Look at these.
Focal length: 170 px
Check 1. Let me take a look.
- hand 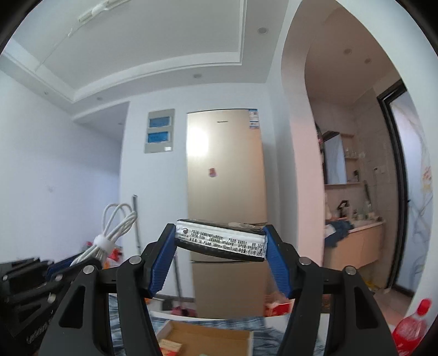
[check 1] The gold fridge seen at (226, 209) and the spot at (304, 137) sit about 832 millimetres from each other.
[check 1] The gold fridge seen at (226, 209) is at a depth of 1083 millimetres.
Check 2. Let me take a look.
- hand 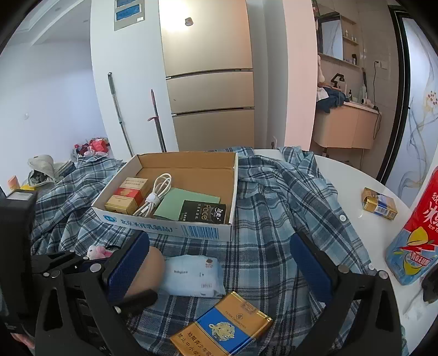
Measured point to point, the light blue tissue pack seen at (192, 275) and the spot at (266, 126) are 1634 millimetres apart.
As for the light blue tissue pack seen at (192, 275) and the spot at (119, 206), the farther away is the spot at (119, 206).
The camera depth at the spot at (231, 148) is 459 millimetres.
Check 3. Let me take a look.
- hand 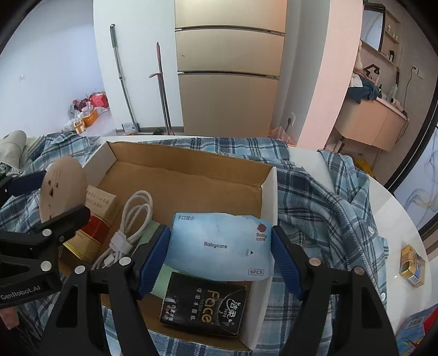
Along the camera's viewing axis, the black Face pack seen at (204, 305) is 103 millimetres out.
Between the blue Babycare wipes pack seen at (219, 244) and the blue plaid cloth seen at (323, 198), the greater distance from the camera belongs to the blue plaid cloth.
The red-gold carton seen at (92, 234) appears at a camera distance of 137 millimetres.
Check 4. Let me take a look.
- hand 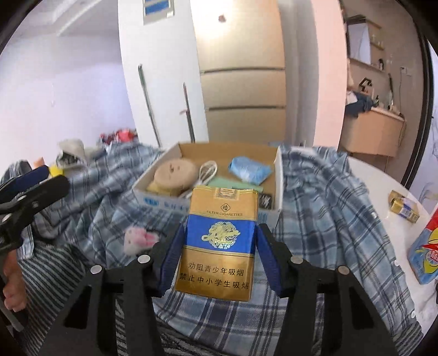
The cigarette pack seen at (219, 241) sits 111 millimetres from the camera.
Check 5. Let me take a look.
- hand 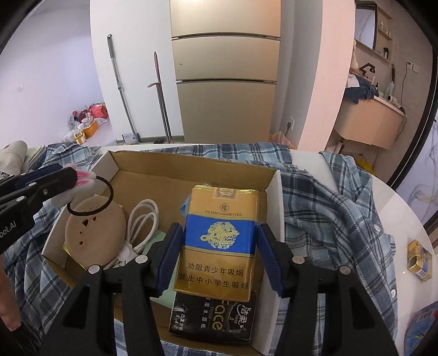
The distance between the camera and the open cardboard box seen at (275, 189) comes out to 172 millimetres.
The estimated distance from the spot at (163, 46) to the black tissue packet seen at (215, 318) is 1499 millimetres.
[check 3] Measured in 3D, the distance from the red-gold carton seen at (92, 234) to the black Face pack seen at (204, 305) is 136 millimetres.
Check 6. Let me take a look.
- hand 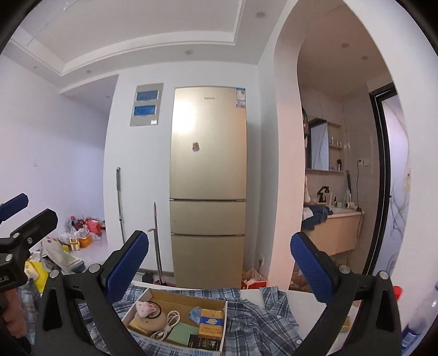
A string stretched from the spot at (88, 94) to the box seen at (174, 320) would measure 3147 millimetres.
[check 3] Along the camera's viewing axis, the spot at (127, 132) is 1574 millimetres out.
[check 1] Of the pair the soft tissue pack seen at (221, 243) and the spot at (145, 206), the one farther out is the spot at (145, 206).
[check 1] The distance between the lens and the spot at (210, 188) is 1107 millimetres.
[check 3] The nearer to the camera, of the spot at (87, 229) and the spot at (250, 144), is the spot at (87, 229).
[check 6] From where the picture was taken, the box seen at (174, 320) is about 309 millimetres away.
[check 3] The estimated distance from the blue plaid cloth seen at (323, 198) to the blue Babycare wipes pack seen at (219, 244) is 132 millimetres.
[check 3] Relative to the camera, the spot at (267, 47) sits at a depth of 607 millimetres.
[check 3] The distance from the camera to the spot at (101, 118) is 1944 millimetres.
